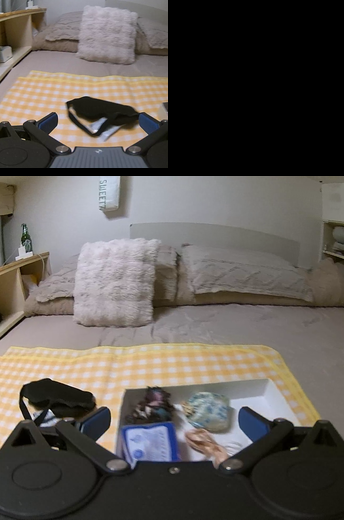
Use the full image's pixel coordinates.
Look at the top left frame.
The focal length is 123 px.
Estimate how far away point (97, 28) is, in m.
0.672
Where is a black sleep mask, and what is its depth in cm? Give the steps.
Position in the image: (103, 111)
Endpoints: (67, 111), (126, 124)
Size in the image = sqrt((126 - 67)^2 + (124 - 111)^2) = 60 px
Actual size: about 18.8 cm
Depth = focal length * actual size / size in the image = 123 * 18.8 / 60 = 38.5 cm
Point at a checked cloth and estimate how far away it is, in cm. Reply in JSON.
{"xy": [49, 93], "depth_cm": 45.0}
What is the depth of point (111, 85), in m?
0.528
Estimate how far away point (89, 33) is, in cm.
69.1
